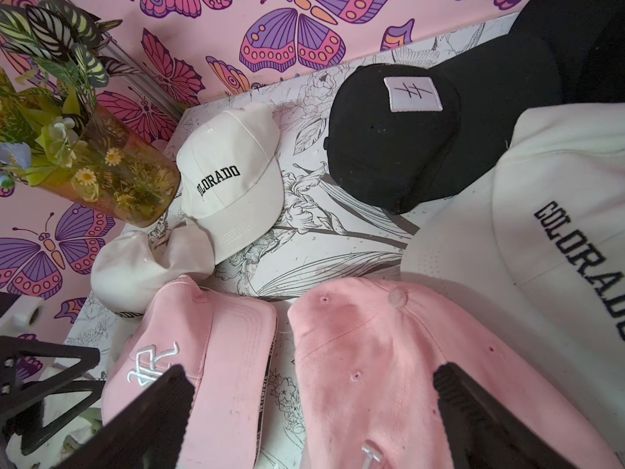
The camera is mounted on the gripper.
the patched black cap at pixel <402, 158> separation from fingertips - 199 millimeters.
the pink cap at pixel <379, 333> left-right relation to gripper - Right.
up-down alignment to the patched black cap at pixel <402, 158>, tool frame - 35 millimeters up.
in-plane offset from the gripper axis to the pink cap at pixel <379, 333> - 53 millimeters right, 75 millimeters down.
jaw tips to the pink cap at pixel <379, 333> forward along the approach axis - 92 millimeters.
